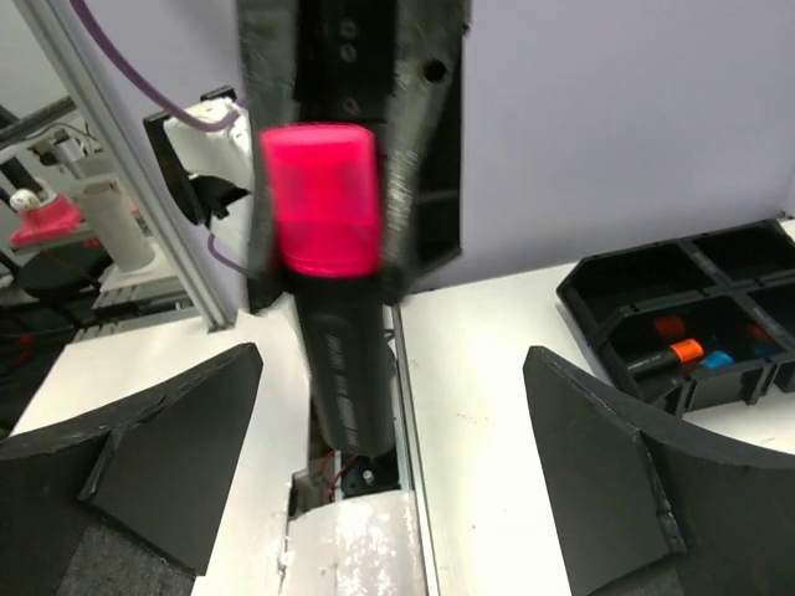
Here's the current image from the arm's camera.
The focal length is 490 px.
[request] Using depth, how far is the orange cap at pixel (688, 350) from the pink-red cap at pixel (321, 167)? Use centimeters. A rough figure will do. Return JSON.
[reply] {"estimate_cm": 63}
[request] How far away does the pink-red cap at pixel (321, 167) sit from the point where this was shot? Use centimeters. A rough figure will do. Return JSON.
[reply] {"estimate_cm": 11}
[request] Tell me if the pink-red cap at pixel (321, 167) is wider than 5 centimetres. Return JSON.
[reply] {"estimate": false}
